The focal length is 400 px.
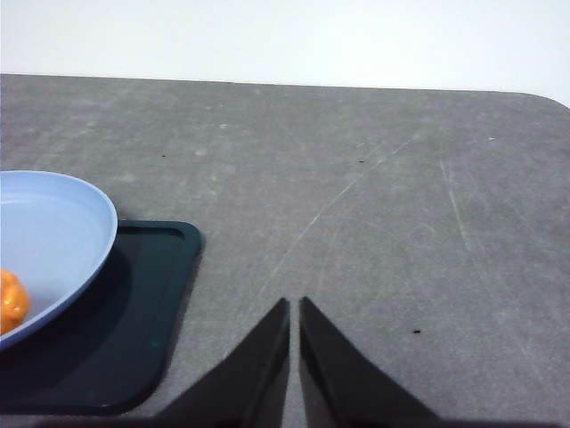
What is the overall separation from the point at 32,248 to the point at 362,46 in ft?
1.862

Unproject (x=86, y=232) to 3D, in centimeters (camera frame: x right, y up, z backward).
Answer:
(-16.0, -1.5, -31.4)

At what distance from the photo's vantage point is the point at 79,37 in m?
0.661

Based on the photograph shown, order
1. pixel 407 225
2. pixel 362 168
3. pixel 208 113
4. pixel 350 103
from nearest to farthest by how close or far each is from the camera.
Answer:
pixel 407 225, pixel 362 168, pixel 208 113, pixel 350 103

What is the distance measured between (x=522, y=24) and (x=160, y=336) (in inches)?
28.11

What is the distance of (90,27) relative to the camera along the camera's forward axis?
65.3 cm

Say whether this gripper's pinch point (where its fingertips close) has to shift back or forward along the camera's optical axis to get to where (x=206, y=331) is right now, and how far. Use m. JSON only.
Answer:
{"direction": "forward", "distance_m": 0.134}

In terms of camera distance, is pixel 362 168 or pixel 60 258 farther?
pixel 362 168

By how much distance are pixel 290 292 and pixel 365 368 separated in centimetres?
21.2

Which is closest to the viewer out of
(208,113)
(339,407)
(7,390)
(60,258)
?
(339,407)

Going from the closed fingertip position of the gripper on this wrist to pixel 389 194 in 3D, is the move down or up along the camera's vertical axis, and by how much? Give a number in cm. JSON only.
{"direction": "up", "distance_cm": 4.8}

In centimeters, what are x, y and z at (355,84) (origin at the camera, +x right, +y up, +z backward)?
(11.1, 22.5, -70.5)

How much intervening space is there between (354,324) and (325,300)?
2.7 centimetres

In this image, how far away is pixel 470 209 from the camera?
393 millimetres

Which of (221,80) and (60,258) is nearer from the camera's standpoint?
(60,258)

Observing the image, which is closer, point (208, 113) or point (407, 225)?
point (407, 225)

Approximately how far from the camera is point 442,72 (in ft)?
2.277

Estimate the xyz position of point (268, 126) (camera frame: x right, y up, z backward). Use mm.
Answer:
(-32, 119, -550)

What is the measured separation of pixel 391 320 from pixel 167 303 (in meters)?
0.150

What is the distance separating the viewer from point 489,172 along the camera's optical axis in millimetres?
462

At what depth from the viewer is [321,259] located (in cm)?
32.1

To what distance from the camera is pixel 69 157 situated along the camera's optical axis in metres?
0.447

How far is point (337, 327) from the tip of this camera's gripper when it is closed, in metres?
0.152

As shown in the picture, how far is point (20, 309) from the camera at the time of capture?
220mm

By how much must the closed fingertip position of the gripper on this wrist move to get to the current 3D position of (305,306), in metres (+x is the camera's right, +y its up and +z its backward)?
(0.003, 0.003, 0.011)

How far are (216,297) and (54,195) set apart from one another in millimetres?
177

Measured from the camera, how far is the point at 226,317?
267 mm
